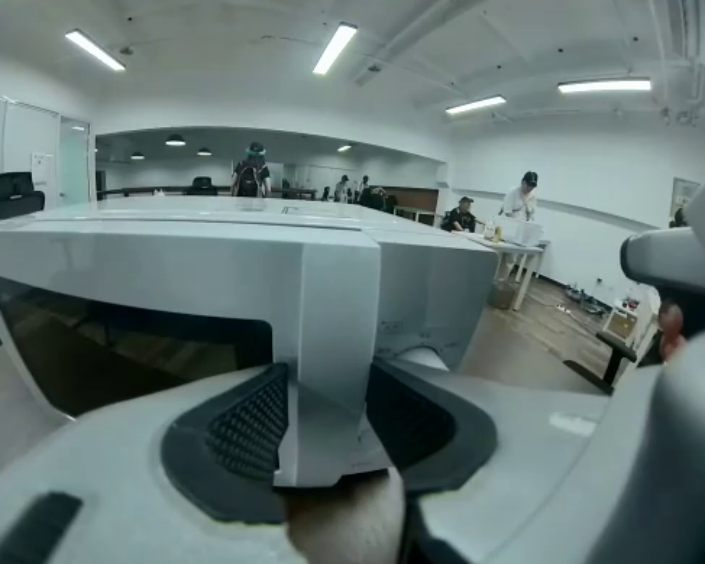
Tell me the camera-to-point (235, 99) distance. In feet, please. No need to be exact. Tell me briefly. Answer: Maybe 9 ft.
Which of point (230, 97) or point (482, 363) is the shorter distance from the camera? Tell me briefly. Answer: Point (482, 363) is in front.
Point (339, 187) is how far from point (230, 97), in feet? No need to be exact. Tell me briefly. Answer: Roughly 12 ft in a straight line.
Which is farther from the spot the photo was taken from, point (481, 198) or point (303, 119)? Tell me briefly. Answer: point (481, 198)
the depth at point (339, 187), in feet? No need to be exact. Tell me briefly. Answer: 20 ft.
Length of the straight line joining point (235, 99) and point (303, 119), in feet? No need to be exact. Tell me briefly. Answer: The distance is about 5 ft.
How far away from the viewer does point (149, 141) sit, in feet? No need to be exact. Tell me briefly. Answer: I'd say 11 ft.
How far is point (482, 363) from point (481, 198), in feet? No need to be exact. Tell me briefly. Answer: Roughly 15 ft.
